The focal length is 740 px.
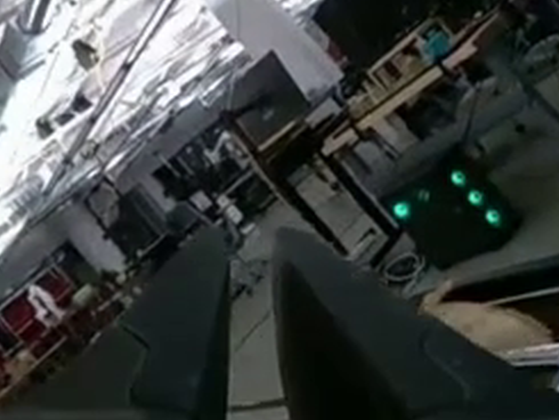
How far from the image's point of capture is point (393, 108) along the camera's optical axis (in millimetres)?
3791

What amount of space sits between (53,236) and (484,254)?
3.140 meters

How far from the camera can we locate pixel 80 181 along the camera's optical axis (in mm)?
5481

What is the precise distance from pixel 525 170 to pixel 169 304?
437.0 centimetres

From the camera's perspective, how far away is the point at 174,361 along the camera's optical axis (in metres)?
0.067

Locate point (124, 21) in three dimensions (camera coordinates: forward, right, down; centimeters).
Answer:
(553.2, -120.2, -145.2)

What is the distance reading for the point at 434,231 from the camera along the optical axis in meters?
3.858

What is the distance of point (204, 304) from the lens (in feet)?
0.258

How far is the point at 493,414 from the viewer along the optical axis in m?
0.062

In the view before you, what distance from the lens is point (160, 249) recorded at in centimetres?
551.2

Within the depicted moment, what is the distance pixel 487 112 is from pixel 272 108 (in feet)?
3.939

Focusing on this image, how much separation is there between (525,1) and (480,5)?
22.1cm

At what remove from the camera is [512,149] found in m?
4.621

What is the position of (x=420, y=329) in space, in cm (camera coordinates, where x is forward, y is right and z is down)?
(7.5, 1.3, 1.1)

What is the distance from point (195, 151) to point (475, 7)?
2.524 metres

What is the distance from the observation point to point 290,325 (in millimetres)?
99

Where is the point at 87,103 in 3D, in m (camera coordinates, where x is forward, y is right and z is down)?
(5.445, -1.456, -0.800)

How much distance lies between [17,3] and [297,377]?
526.5 cm
